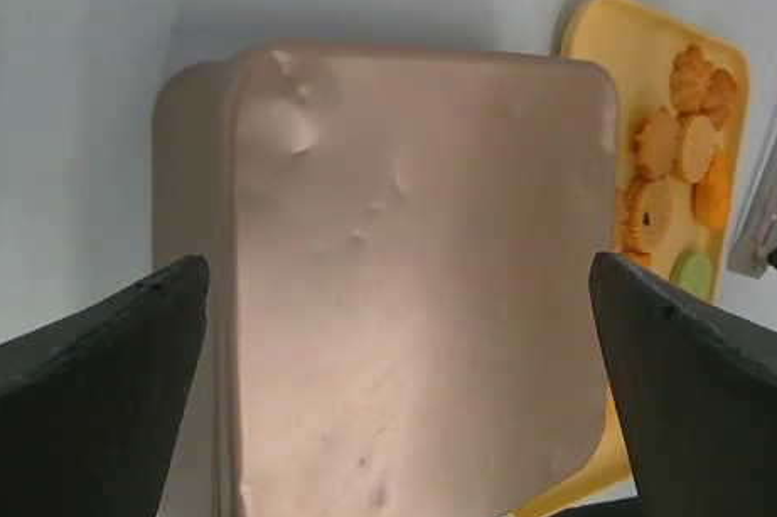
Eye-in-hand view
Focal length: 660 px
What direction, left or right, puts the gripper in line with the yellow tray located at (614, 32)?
right
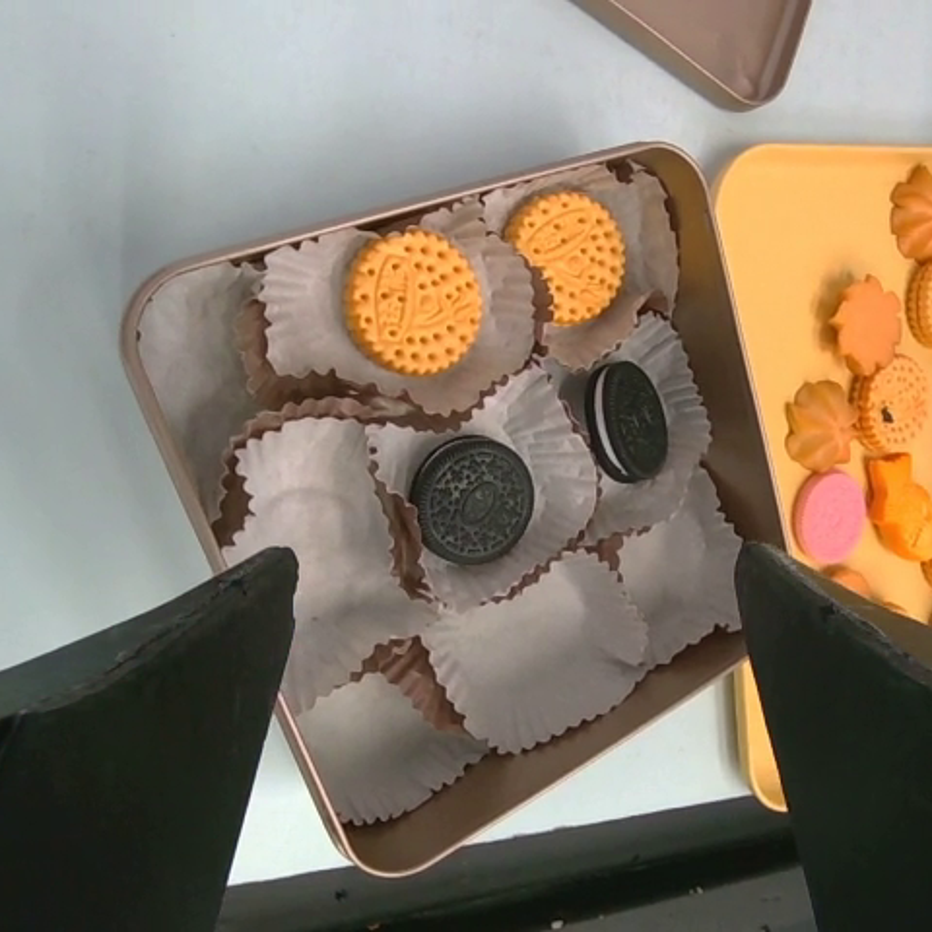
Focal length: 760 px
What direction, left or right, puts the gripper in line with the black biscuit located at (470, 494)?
left
